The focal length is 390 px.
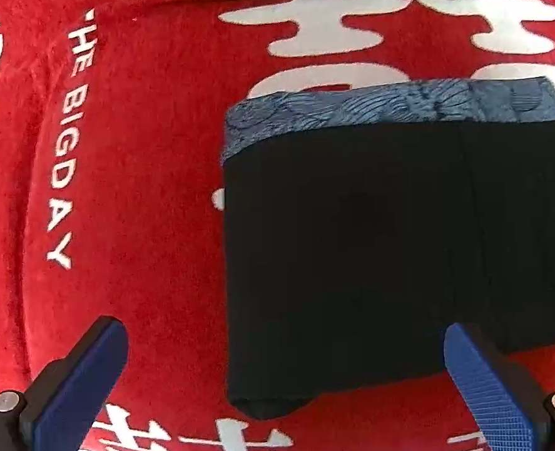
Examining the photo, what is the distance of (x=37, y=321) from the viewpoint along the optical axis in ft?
1.01

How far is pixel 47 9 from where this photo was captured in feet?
1.13

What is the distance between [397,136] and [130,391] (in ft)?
0.91

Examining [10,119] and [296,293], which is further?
[10,119]

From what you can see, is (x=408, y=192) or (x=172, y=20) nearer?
(x=408, y=192)

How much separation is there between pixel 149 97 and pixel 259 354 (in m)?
0.24

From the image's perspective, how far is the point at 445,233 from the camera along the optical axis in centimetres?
21.1

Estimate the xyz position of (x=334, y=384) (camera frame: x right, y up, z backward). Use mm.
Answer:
(32, -91, -206)

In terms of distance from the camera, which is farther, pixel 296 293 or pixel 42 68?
pixel 42 68

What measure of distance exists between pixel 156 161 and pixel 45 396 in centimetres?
25.9

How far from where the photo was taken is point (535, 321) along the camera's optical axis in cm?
19.7

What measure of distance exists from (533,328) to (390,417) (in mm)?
125

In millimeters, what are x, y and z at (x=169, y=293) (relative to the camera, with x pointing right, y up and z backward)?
(-83, -53, -286)

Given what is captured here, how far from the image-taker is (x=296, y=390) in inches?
8.18

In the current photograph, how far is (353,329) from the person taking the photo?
0.21 meters

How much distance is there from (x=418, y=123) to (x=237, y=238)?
132mm

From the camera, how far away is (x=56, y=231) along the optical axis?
313mm

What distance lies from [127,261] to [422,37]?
32.0 cm

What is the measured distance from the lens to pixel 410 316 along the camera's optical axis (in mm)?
207

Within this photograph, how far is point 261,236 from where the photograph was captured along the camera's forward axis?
22.6 centimetres

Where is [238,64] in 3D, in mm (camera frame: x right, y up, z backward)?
(-34, 141, -315)
